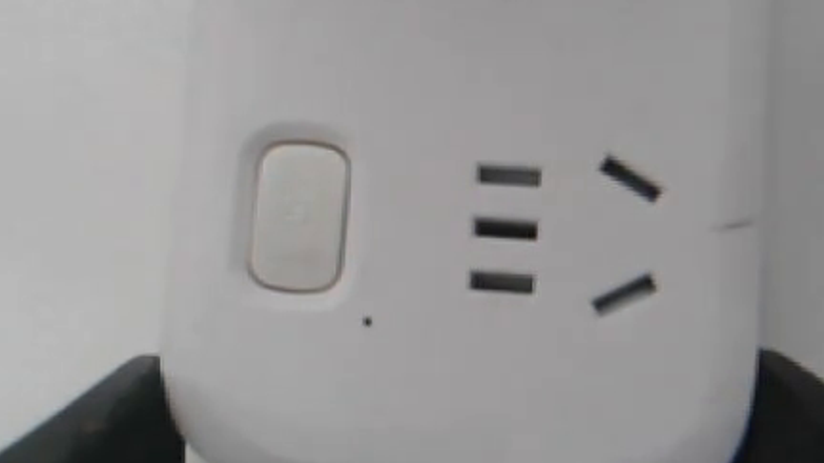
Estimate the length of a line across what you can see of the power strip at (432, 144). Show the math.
Actual size ≈ 6.9 cm
Opposite edges: (188, 135), (760, 158)
Apparent size = √((760 − 188)² + (158 − 135)²) = 572 px
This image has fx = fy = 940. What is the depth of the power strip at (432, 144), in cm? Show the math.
Depth = focal length × actual size / apparent size = 940 × 6.9 / 572 = 11.3 cm
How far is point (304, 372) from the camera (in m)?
0.11
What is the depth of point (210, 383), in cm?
11.0
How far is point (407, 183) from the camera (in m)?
0.11
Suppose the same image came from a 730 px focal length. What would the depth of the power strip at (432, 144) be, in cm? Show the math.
Depth = focal length × actual size / apparent size = 730 × 6.9 / 572 = 8.8 cm
